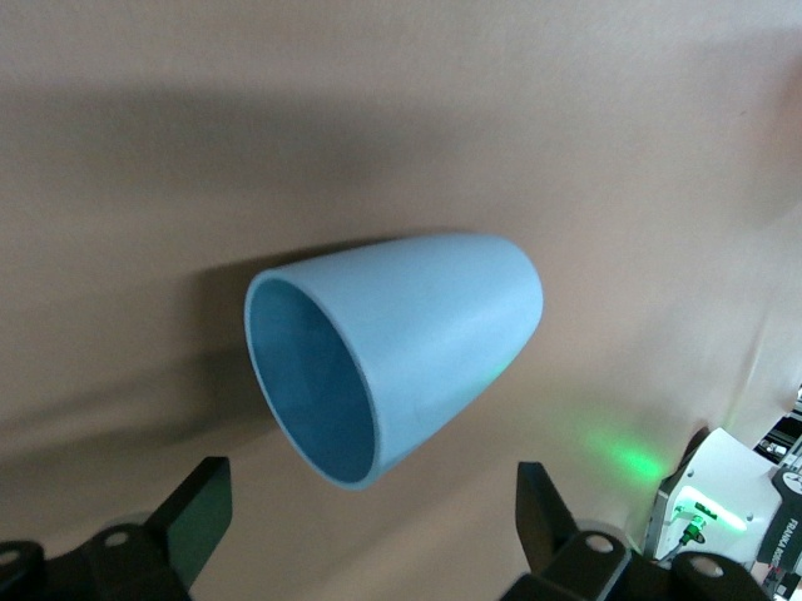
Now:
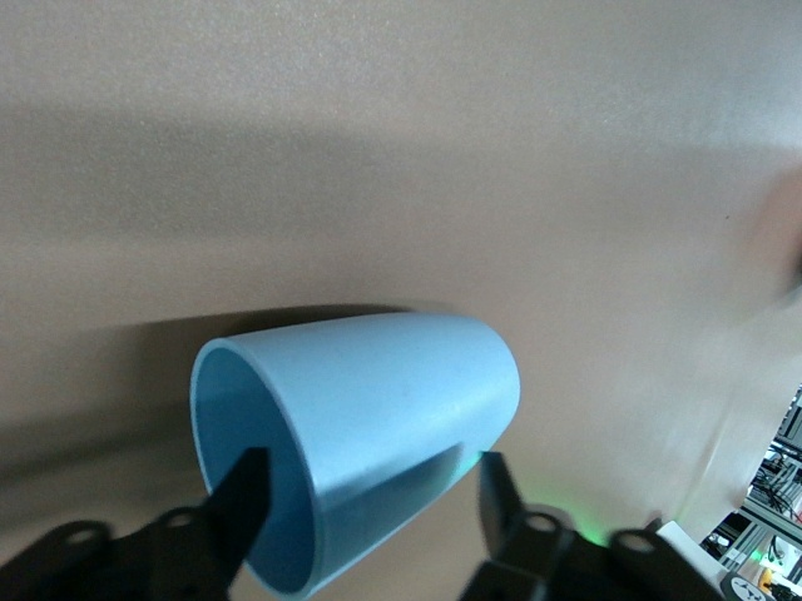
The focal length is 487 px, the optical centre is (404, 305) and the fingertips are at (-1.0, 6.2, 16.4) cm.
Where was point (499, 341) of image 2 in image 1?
[518, 252]
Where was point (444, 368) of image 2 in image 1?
[467, 279]
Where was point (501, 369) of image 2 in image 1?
[523, 279]
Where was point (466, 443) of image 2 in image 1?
[494, 348]
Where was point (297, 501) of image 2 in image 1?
[352, 403]
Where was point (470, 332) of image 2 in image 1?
[490, 247]
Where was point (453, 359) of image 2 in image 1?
[477, 271]
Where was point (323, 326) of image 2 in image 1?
[358, 252]
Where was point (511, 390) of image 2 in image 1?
[534, 298]
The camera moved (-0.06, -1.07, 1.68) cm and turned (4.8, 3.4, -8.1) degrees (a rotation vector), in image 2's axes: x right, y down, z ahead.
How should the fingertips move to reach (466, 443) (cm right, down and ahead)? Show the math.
Match in image 1: (494, 348)
Lens distortion: small
With the camera's turn undone = (494, 348) rotated by (-4.8, -3.4, 8.1) degrees = (456, 399)
Parallax in y = 399 − 443 = -44 px
Pixels from centre = 399 − 305 = 94 px
Depth = (focal length × move down − pixels from centre × move ahead) ÷ parallax = (487 × (-1.07) − 94 × 1.68) ÷ (-44) = (-521.09 − 157.92) ÷ (-44) = -679.01 ÷ (-44) = 15.4 cm
Right of the camera = (x − centre x) × depth ÷ focal length = (466 − 404) × 15.4 ÷ 487 = 2.0 cm
Down from the camera = (y − centre y) × depth ÷ focal length = (443 − 305) × 15.4 ÷ 487 = 4.4 cm
From the fingertips = (right, down, depth) − fingertips = (2.0, 4.4, 15.4) − (-1.0, 6.2, 16.4) = (3.0, -1.8, -1.0) cm
Between the fingers? no
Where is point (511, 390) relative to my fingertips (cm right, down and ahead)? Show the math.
Match in image 1: (534, 298)
Lens distortion: small
With the camera's turn undone = (534, 298) rotated by (-4.8, -3.4, 8.1) degrees = (501, 355)
Parallax in y = 355 − 390 = -35 px
Pixels from centre = 355 − 305 = 50 px
Depth = (focal length × move down − pixels from centre × move ahead) ÷ parallax = (487 × (-1.07) − 50 × 1.68) ÷ (-35) = (-521.09 − 84) ÷ (-35) = -605.09 ÷ (-35) = 17.3 cm
Right of the camera = (x − centre x) × depth ÷ focal length = (511 − 404) × 17.3 ÷ 487 = 3.8 cm
Down from the camera = (y − centre y) × depth ÷ focal length = (390 − 305) × 17.3 ÷ 487 = 3.0 cm
From the fingertips = (right, down, depth) − fingertips = (3.8, 3.0, 17.3) − (-1.0, 6.2, 16.4) = (4.8, -3.2, 0.9) cm
Between the fingers? no
